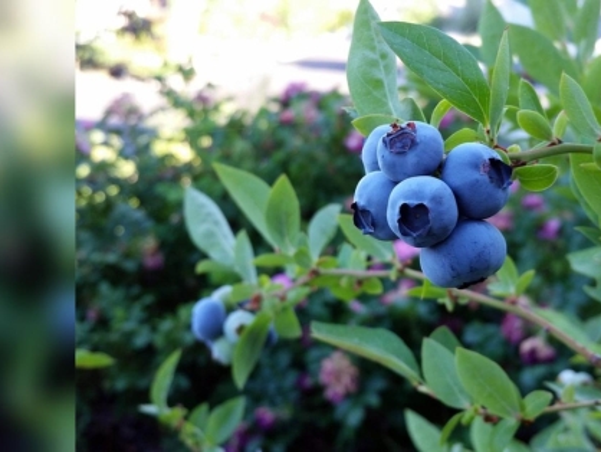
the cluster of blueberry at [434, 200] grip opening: 2.6 centimeters
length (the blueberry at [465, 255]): 1.6 centimeters
